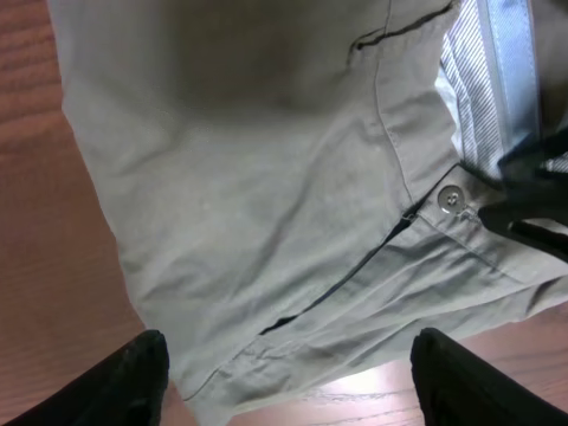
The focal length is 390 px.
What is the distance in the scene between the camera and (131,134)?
0.185 meters

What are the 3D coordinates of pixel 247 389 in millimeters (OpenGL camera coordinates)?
(-22, -109, -235)

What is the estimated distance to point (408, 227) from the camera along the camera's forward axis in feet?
0.704

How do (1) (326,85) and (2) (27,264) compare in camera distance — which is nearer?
(1) (326,85)

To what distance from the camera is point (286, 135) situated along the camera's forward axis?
0.186m

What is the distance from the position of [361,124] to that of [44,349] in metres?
0.271

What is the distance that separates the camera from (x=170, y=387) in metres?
0.285

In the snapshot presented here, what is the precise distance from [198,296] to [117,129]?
9.4 cm

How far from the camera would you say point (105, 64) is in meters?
0.183

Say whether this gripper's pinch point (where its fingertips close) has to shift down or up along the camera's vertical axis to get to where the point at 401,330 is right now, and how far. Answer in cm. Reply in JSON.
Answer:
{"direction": "down", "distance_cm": 4.1}

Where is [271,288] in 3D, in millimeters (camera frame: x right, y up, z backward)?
(-7, -41, -209)

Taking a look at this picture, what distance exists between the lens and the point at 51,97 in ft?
0.777

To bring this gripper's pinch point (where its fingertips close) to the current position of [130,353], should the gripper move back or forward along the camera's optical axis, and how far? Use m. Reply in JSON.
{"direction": "back", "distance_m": 0.017}

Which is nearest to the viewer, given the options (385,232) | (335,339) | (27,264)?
(385,232)

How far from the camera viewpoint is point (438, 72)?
19.1 centimetres

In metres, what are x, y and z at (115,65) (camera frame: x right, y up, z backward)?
(-0.080, 0.070, -0.183)

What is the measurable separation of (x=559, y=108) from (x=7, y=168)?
321 millimetres

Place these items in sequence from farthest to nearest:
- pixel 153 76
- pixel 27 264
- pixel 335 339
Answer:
pixel 27 264 → pixel 335 339 → pixel 153 76

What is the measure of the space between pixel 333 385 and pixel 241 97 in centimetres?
21.6

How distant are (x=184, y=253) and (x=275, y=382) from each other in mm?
103

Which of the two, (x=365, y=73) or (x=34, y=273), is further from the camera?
(x=34, y=273)

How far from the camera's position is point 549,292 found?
9.13 inches

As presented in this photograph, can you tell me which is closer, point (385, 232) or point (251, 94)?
point (251, 94)

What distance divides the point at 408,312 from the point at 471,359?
15.3cm

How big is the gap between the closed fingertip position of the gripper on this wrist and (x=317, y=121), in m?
0.120

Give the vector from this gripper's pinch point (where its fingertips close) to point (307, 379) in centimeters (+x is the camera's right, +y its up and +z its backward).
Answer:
(1.4, -7.1, -14.7)

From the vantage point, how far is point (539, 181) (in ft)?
0.640
